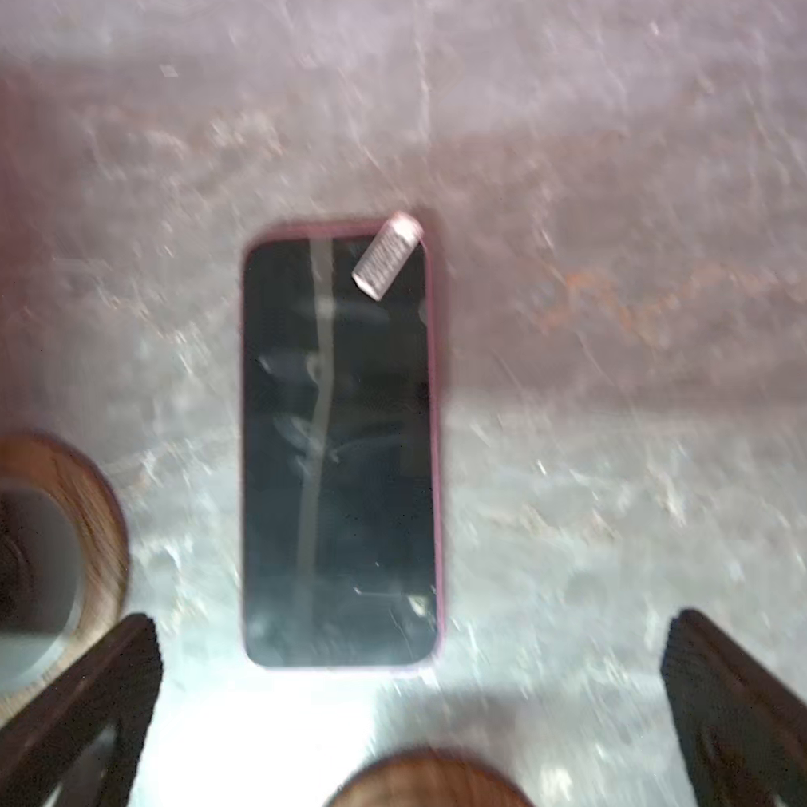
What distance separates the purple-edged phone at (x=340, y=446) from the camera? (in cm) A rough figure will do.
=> 19
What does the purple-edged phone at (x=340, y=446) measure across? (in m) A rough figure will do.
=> 0.07
